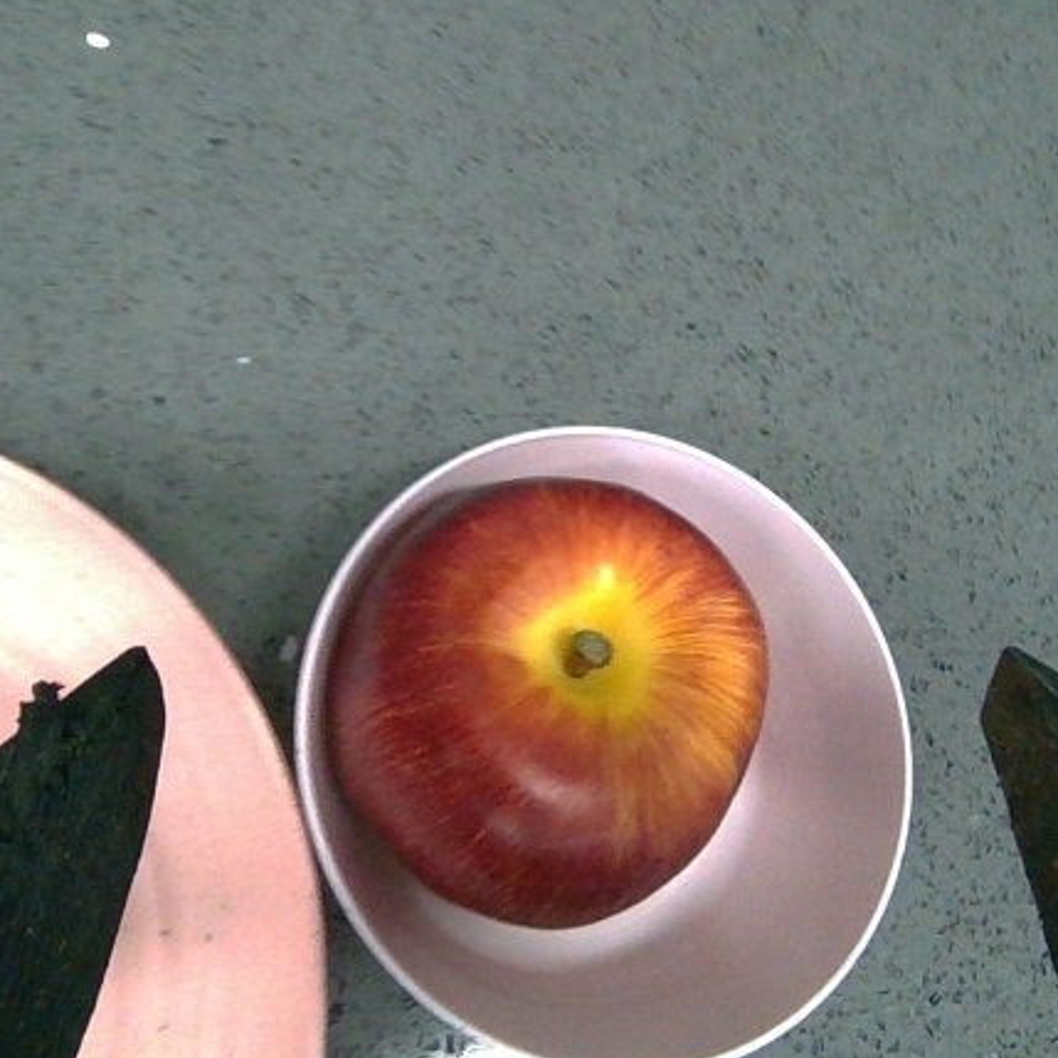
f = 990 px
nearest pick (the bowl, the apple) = the apple
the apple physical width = 3.0 in
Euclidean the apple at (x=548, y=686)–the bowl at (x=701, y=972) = 3.1 in
